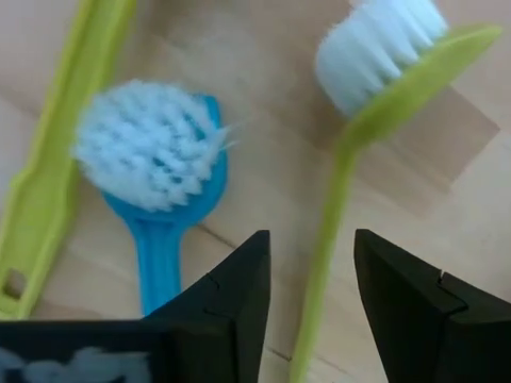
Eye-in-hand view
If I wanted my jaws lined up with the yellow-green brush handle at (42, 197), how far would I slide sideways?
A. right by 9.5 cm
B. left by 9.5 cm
B
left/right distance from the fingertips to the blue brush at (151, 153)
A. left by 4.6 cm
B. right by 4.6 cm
A
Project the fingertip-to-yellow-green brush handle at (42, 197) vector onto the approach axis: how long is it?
1.3 cm
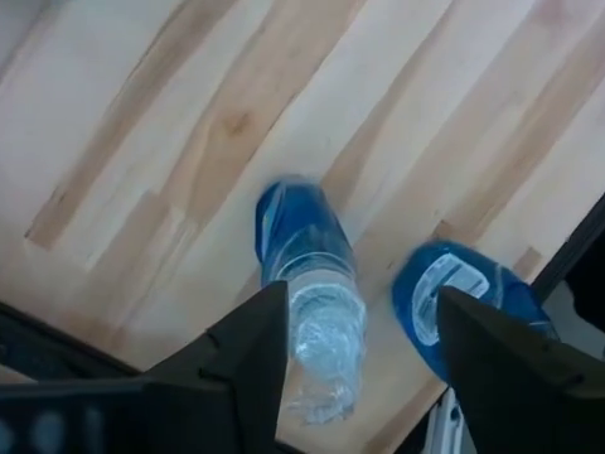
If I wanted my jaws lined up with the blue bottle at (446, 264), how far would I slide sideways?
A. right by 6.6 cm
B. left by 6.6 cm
A
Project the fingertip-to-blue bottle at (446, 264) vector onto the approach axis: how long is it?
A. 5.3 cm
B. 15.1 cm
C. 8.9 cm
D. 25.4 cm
B
